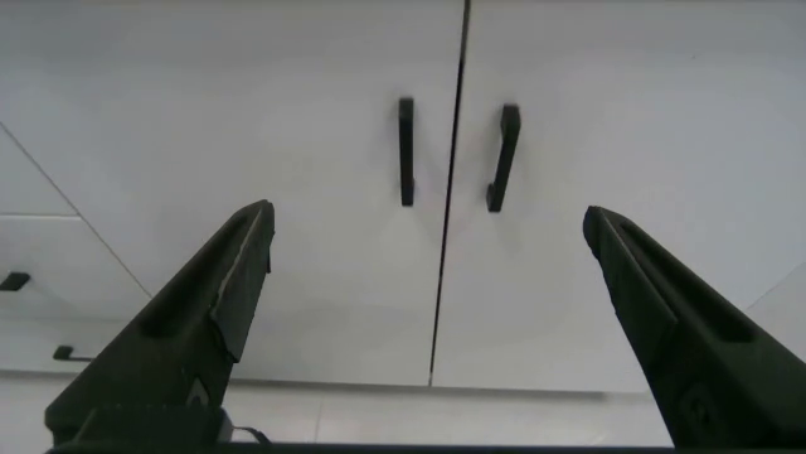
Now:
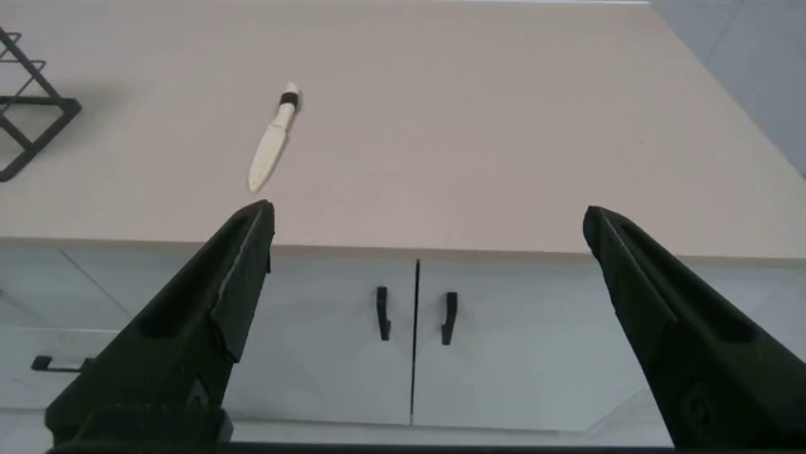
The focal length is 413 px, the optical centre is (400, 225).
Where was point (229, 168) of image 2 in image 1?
out of view
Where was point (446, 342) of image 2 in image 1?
[494, 208]
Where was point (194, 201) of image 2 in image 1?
out of view
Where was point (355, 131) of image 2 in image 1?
out of view
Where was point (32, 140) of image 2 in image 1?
out of view
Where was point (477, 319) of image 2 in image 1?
[543, 165]
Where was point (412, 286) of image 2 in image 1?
[452, 93]
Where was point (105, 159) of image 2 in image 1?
out of view
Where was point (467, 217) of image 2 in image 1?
out of view
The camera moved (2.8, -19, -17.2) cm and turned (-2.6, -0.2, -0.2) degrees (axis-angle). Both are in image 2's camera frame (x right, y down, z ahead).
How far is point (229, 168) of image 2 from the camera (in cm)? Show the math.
In image 1: out of view, so can't triangulate
Depth ≈ 48.2 cm
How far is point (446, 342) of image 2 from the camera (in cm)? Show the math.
In image 1: (494, 208)
Lens distortion: small
Corrected for the turn = (494, 208) rotated by (2.6, 0.2, 0.2) degrees = (496, 189)
Disparity in y = 189 − 342 = -153 px
Pixels from centre = 189 − 225 = -36 px
Depth = (focal length × move down − pixels from centre × move ahead) / disparity = (413 × (-19) − (-36) × (-17.2)) / (-153) = (-7847 − 619.2) / (-153) = -8466.2 / (-153) = 55.3 cm
